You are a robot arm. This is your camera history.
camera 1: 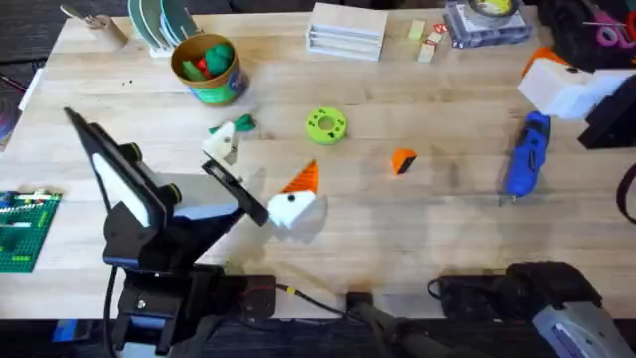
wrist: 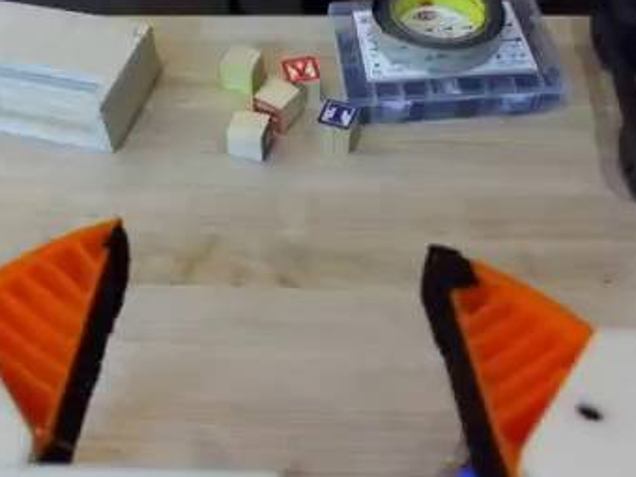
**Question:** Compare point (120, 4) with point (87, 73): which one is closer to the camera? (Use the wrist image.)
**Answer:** I'd say point (87, 73).

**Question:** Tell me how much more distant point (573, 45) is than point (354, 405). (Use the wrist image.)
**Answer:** Close to 8.0 in.

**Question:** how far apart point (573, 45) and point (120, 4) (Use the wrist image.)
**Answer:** Estimated: 69.2 in.

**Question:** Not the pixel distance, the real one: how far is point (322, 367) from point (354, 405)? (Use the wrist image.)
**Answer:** About 1.3 in, straight-line.

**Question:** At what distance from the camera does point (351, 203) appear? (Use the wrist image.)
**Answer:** Somewhere near 21.7 in.

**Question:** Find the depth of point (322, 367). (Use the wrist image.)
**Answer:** Depth: 18.6 in.

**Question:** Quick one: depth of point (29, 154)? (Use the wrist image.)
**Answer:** That's 22.5 in.

